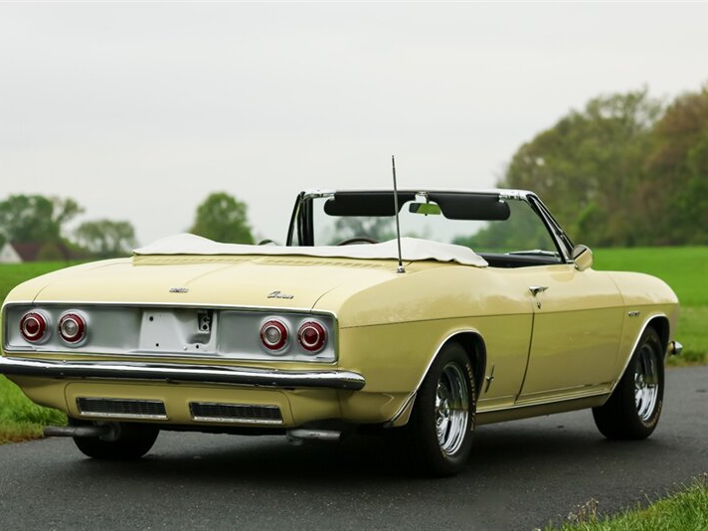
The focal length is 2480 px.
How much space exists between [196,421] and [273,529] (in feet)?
5.21

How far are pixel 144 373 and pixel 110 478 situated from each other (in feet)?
3.45

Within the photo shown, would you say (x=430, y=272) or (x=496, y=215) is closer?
(x=430, y=272)

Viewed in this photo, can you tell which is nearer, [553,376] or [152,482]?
[152,482]

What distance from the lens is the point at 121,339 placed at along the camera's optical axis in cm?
1125

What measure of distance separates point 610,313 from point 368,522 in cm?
502

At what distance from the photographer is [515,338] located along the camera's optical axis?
12.9 meters

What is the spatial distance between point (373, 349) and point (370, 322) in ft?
0.42

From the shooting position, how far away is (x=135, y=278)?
11604 millimetres

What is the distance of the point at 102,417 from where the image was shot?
11506 millimetres

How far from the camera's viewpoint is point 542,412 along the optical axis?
1391cm

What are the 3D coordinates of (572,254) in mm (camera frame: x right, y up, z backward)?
(1302, 68, -14819)

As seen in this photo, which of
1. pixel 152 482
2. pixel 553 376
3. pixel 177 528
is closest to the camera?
pixel 177 528

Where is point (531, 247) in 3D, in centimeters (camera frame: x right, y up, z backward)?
(107, 11, -1504)

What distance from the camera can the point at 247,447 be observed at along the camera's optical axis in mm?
14316

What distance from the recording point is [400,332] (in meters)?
11.2

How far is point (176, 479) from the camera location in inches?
463

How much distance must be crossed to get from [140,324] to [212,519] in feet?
5.06

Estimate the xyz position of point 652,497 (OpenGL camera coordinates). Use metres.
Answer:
(1.38, -1.07, -11.48)

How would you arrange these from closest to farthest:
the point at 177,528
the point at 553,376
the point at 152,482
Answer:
1. the point at 177,528
2. the point at 152,482
3. the point at 553,376

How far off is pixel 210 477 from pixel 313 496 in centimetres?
107

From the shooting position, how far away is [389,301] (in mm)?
11146

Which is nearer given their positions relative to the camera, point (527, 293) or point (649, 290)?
point (527, 293)
